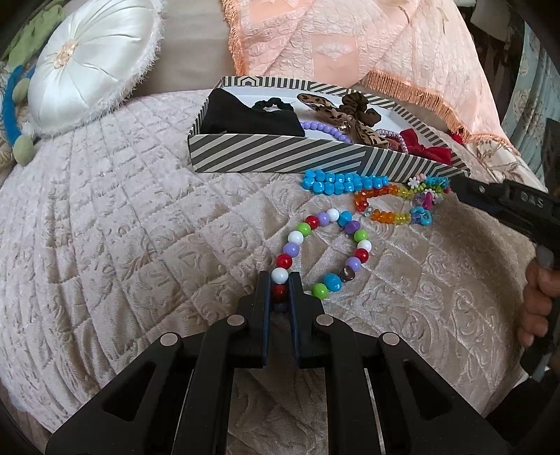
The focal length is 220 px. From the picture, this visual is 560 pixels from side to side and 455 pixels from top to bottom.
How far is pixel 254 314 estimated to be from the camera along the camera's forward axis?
0.081 m

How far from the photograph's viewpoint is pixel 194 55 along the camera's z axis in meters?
0.345

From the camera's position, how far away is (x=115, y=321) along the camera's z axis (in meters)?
0.084

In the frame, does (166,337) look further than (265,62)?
No

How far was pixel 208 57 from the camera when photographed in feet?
1.164

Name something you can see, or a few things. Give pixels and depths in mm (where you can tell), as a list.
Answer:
- orange-rainbow bracelet (385, 205)
- striped box (280, 157): 166 mm
- peach fringed cloth (350, 42)
- blue bead bracelet (345, 182)
- flowery mixed bracelet (430, 193)
- white round cushion (91, 66)

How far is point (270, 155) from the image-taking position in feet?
0.539

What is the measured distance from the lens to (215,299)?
10.2 cm

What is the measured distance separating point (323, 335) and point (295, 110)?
29.5 centimetres

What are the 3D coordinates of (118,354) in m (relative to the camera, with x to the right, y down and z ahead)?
(-0.080, 0.063, 0.073)

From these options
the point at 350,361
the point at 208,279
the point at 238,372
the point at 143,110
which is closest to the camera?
the point at 350,361

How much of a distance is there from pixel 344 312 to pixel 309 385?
0.043 meters

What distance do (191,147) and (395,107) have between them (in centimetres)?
38.7

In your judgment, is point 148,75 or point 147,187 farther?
point 148,75

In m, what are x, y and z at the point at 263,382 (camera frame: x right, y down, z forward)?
(-0.007, 0.069, 0.081)

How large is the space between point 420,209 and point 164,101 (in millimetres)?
421

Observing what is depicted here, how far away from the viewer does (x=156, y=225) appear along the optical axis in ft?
0.426

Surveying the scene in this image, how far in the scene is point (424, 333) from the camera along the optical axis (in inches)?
3.82
